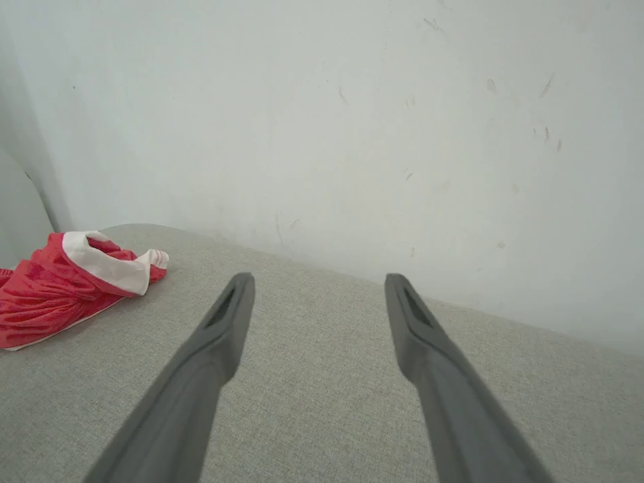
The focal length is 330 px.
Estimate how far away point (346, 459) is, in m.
0.233
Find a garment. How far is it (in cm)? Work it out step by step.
Location: (41, 292)
Edges: (40, 249), (74, 325)
Size in the image = sqrt((74 - 40)^2 + (325 - 249)^2) = 83 px
Actual size: about 8.5 cm
Distance = focal length * actual size / size in the image = 330 * 8.5 / 83 = 33.8 cm
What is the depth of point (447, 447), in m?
0.062
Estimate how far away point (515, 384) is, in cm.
30.6
